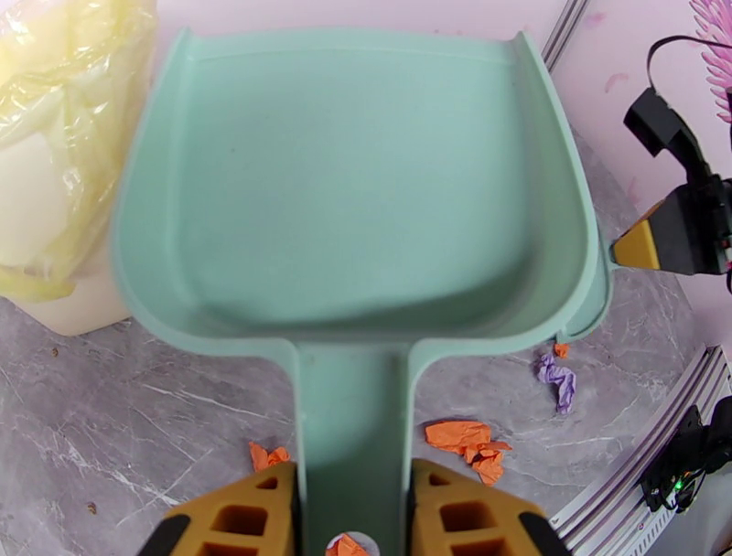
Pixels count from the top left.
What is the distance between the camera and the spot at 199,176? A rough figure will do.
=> 11cm, roughly.
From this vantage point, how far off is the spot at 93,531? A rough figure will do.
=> Estimated at 23cm.
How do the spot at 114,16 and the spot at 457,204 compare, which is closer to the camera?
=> The spot at 457,204 is closer to the camera.
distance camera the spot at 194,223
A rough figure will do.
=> Close to 11cm.
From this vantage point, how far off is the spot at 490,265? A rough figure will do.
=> 11cm, roughly.
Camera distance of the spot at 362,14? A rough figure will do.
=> 48cm, roughly.
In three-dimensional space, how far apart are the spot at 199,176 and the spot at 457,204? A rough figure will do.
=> My estimate is 8cm.
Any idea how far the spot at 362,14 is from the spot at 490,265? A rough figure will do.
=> My estimate is 56cm.
